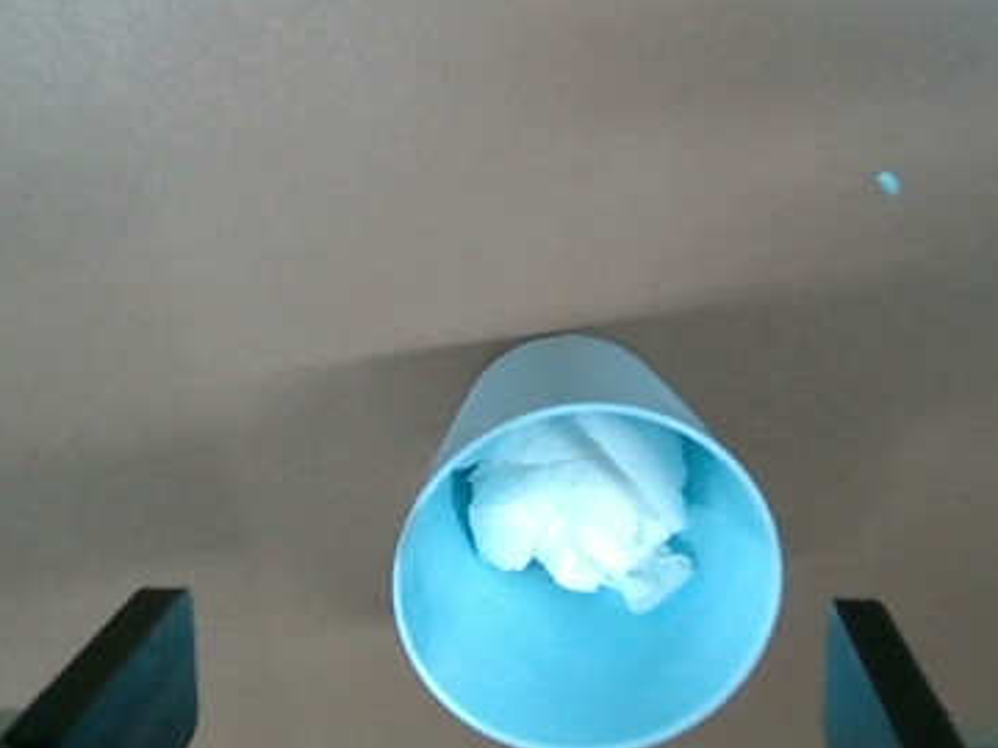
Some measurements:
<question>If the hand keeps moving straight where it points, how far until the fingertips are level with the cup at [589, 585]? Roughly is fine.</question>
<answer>9 centimetres</answer>
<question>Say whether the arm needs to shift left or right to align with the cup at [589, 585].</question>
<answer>right</answer>
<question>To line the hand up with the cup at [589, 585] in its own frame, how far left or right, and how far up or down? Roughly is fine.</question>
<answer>1 centimetre right, 3 centimetres down</answer>
